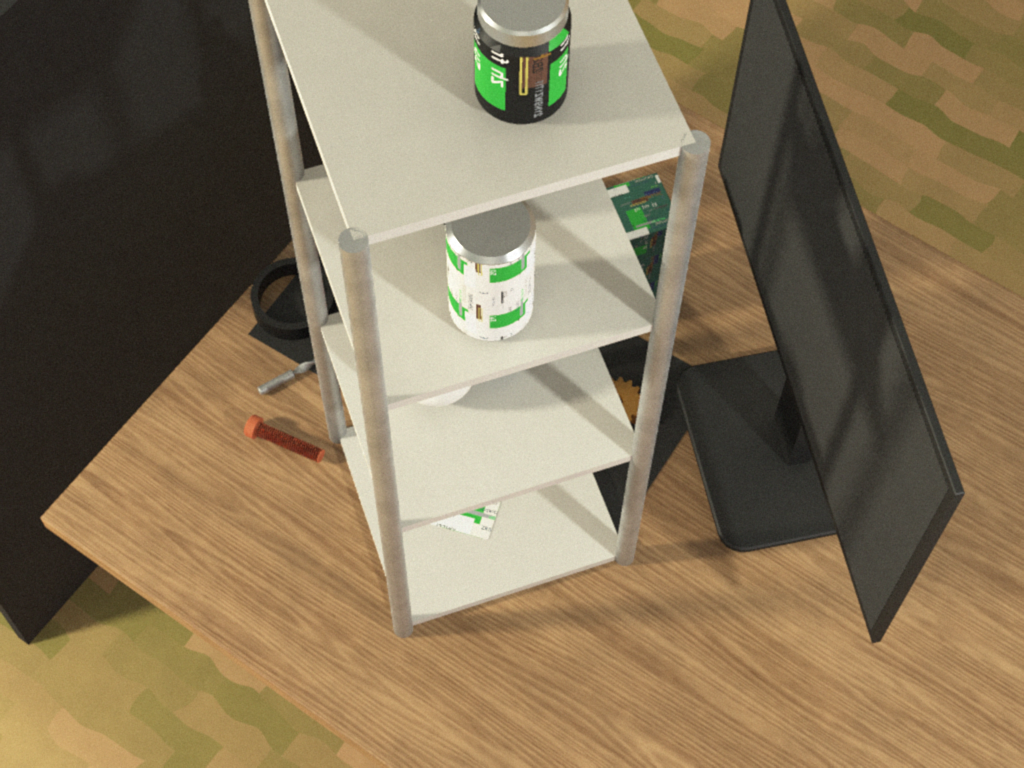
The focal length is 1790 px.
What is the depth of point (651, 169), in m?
2.064
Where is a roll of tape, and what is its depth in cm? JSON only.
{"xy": [267, 280], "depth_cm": 197.5}
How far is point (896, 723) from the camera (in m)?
1.761
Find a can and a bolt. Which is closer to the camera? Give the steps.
Can: at (492, 271), depth ≈ 129.7 cm
Bolt: at (282, 439), depth ≈ 187.7 cm
Comparison: 129.7 < 187.7
Closer to the camera: can
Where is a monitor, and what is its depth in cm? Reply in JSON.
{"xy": [821, 351], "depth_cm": 163.8}
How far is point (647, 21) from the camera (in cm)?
316.1
